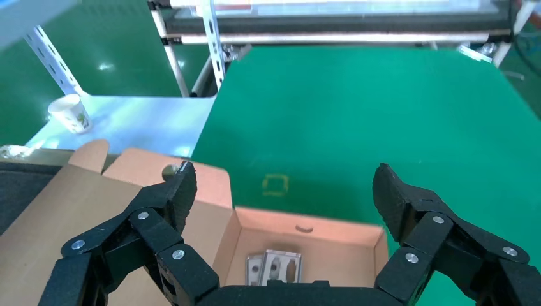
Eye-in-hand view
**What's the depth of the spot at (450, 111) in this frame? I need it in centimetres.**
50.1 centimetres.

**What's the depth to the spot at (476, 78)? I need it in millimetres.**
566 millimetres.

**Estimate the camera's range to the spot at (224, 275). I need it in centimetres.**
31.8 centimetres.

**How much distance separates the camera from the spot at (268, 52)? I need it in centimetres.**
67.7 centimetres.

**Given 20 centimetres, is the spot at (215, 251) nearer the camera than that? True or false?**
False.

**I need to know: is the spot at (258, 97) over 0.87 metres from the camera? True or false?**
False.

